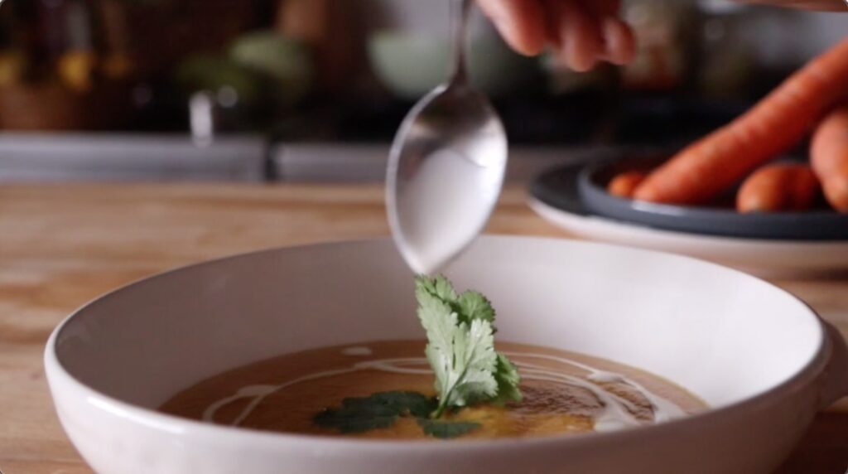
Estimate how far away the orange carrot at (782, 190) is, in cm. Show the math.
Endpoints: (737, 192), (819, 187)
Physical size ~ 2.7 cm
Size in the image = sqrt((819 - 737)**2 + (192 - 187)**2) = 82 px
Focal length ~ 2110 px
Distance from the camera = focal length * physical size / size in the image = 2110 * 2.7 / 82 = 69.5 cm
